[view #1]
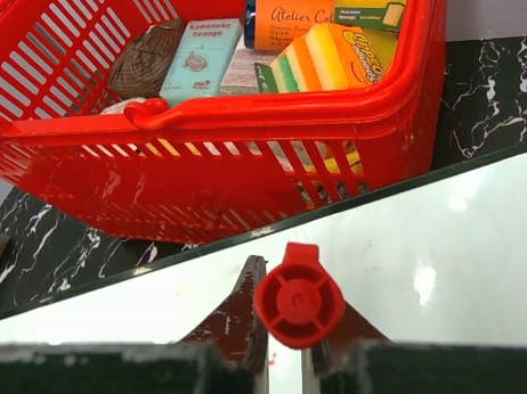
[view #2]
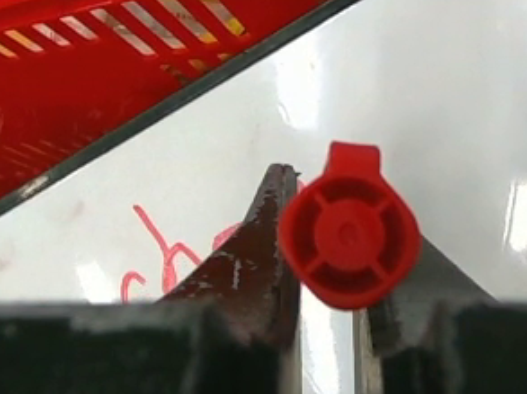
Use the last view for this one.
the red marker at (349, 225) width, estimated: 15 millimeters
